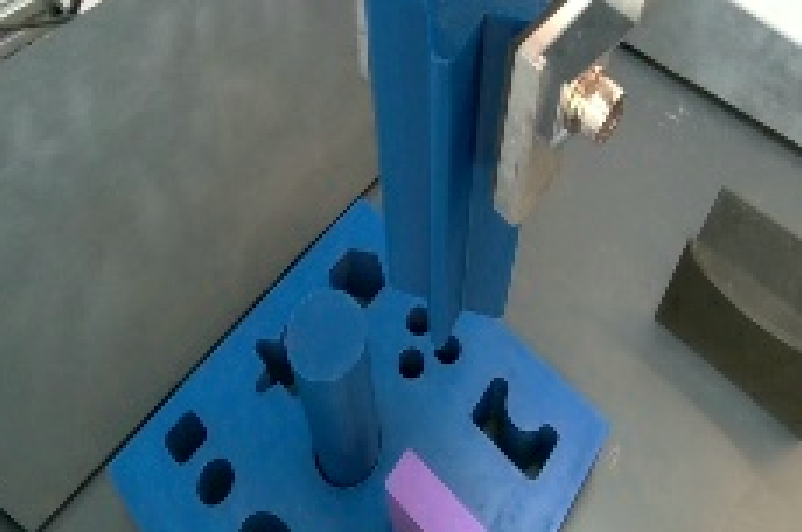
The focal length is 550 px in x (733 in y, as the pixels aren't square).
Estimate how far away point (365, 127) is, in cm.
51.5
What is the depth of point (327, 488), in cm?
33.6
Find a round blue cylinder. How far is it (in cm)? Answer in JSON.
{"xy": [327, 344], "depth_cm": 26.9}
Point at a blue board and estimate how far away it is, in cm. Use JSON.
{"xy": [225, 467], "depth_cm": 35.2}
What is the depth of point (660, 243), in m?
0.488
